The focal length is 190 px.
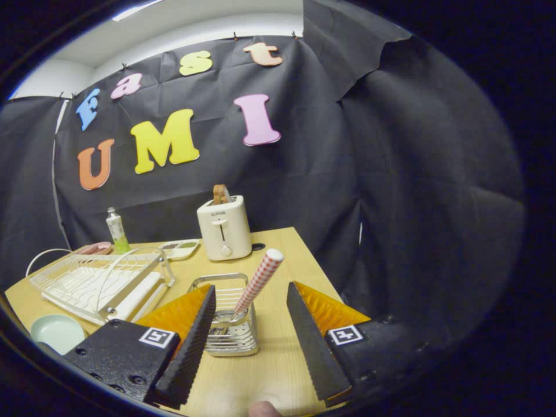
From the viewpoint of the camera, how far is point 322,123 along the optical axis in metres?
0.81

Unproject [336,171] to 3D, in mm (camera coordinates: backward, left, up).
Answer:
(-851, -286, 201)

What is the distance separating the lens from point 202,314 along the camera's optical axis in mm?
88

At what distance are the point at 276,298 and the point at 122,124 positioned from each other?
1.17 m

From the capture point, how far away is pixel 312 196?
87.3 cm

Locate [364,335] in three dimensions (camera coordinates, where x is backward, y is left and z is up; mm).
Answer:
(-58, -43, -65)

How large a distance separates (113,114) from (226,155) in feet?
2.67

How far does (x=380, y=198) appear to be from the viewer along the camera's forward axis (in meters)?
0.71

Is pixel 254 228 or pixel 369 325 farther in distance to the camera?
pixel 254 228

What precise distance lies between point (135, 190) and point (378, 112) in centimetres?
117.1

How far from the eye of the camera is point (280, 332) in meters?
0.21

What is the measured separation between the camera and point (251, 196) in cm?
84.5

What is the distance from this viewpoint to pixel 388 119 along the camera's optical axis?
0.53 metres

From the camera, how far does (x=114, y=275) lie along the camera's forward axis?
0.33 m

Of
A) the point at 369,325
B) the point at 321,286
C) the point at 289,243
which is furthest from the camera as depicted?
the point at 289,243

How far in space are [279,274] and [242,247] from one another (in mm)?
151

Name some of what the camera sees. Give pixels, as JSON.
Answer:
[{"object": "basket", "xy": [229, 324]}, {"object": "dish rack", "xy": [101, 283]}]

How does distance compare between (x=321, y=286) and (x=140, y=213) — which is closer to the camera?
(x=321, y=286)
